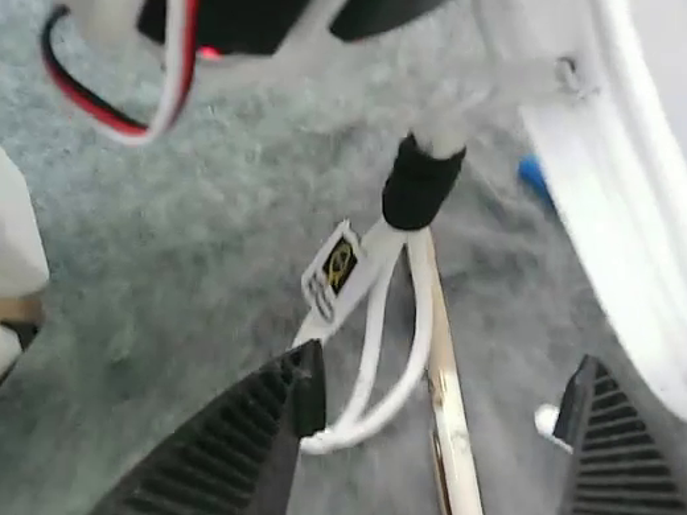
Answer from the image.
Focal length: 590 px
In camera coordinates, the slim gold pen seen at (444, 443) has a depth of 21.1 centimetres.
The depth of the surface at (381, 114) is 25.5 centimetres.
Relative to the camera, the surface at (592, 476) sits at a depth of 8.7 centimetres.
Going straight from the slim gold pen seen at (444, 443) to the surface at (118, 285) covers 13.0 centimetres.
The vector from the surface at (381, 114) to the surface at (123, 301) has a length of 12.8 centimetres.
